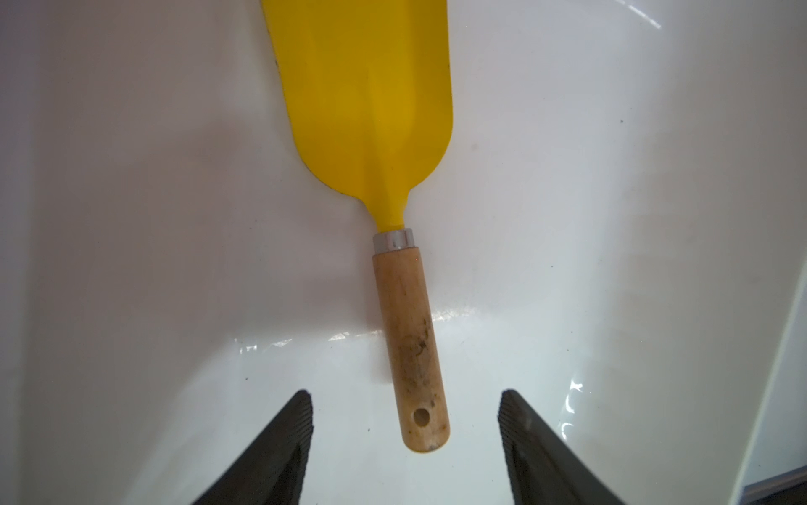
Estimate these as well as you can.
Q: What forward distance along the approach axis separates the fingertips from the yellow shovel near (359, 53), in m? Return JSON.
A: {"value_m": 0.061}
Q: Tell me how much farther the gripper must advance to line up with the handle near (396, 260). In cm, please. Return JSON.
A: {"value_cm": 4.2}
